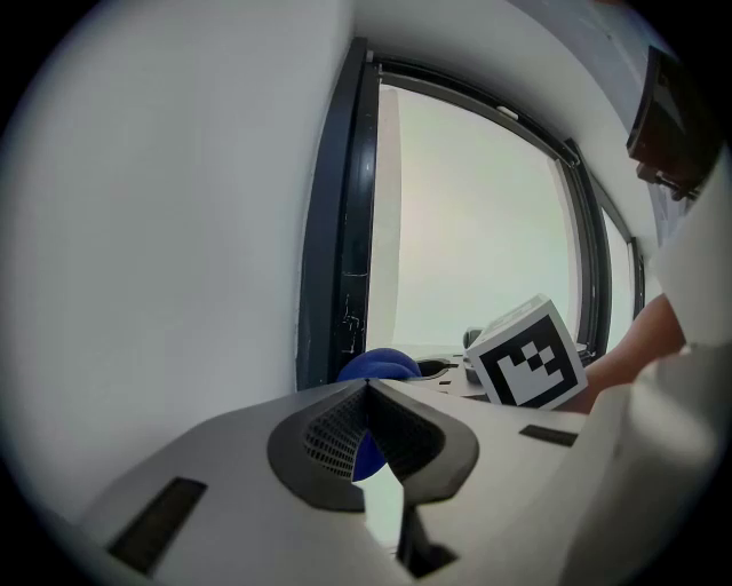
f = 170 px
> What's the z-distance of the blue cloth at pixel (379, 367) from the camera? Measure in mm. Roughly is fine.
150 mm
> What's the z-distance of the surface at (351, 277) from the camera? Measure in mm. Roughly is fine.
212 mm
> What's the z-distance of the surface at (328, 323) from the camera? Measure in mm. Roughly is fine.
183 mm
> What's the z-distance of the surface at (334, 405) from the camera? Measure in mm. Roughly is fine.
73 mm
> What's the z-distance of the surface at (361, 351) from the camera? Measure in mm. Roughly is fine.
215 mm
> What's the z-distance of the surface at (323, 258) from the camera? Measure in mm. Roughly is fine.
185 mm
